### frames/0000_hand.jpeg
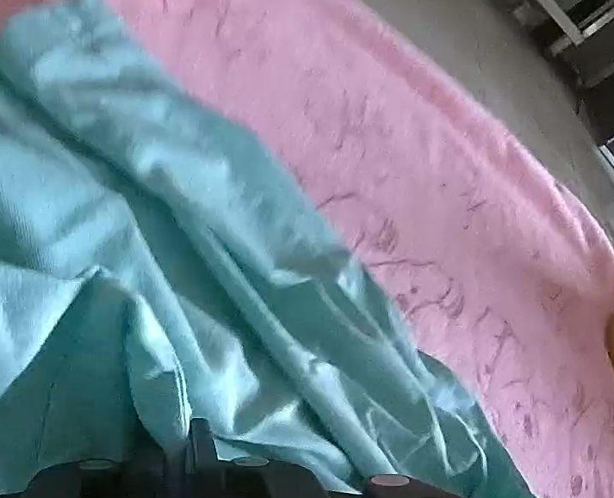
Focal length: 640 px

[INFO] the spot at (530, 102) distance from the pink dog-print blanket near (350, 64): 65 in
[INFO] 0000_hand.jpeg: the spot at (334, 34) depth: 14 in
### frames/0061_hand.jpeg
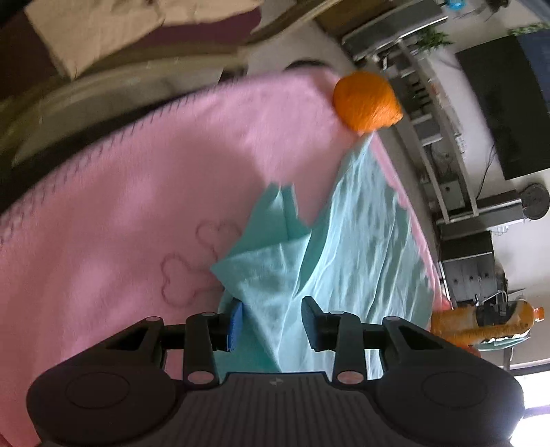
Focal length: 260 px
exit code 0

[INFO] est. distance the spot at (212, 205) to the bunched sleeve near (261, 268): 2 in
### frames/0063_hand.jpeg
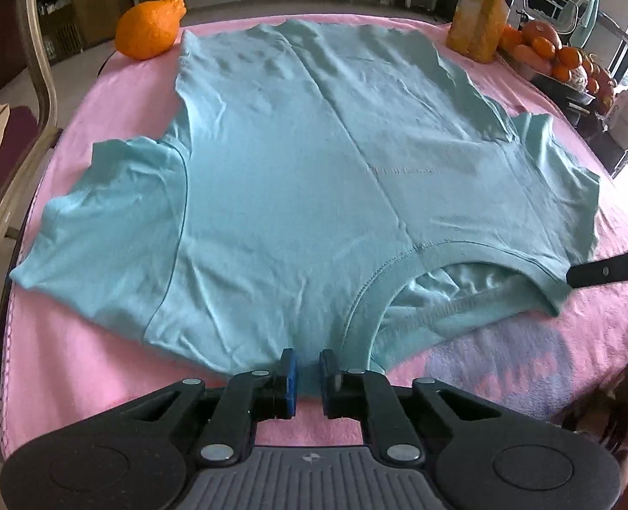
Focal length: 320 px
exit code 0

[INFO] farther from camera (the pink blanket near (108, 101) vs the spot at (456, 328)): The pink blanket near (108, 101)
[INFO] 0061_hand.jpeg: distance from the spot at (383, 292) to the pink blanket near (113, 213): 13 in
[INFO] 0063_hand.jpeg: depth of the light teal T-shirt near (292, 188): 9 in
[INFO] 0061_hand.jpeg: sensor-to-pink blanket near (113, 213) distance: 5 in
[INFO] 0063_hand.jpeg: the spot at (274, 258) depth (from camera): 7 in
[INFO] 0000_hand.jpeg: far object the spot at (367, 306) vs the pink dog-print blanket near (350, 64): The pink dog-print blanket near (350, 64)
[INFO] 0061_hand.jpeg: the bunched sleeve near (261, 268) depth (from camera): 6 in
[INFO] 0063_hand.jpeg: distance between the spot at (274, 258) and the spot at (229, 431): 5 in
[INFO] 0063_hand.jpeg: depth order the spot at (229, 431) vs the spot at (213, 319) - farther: The spot at (213, 319)
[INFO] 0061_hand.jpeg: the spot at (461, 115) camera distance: 60 in
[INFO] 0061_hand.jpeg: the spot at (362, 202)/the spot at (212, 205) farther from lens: The spot at (362, 202)
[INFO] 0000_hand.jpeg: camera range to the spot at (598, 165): 80 in
